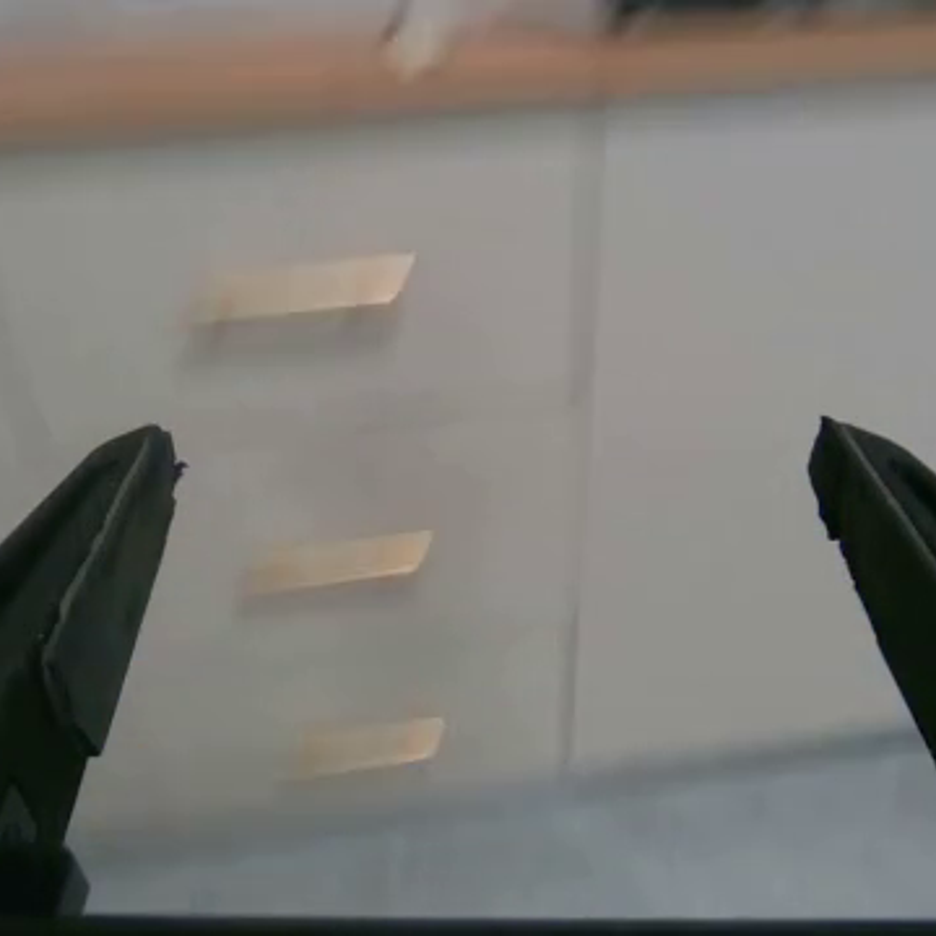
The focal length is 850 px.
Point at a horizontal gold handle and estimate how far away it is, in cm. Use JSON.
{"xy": [362, 750], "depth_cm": 82.6}
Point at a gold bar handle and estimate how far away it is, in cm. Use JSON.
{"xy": [302, 568], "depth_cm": 68.6}
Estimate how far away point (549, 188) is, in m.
0.553
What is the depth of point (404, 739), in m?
0.825
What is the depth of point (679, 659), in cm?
81.0
